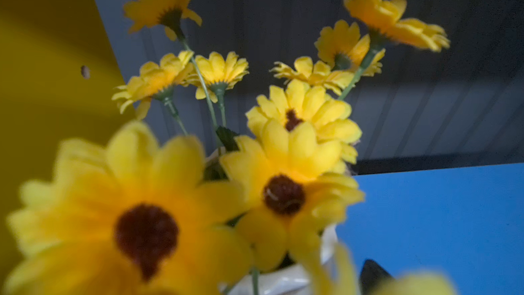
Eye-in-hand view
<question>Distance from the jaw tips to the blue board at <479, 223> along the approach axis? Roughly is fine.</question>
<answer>8 centimeters.</answer>
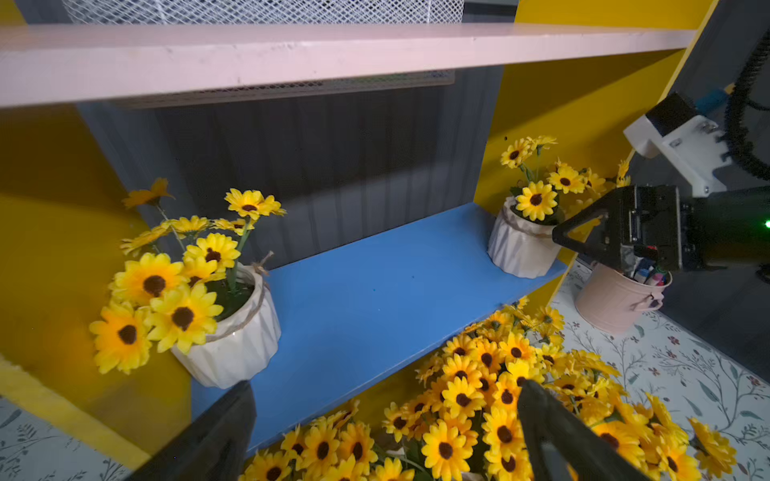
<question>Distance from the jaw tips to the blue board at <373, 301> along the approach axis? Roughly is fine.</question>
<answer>21 centimeters.</answer>
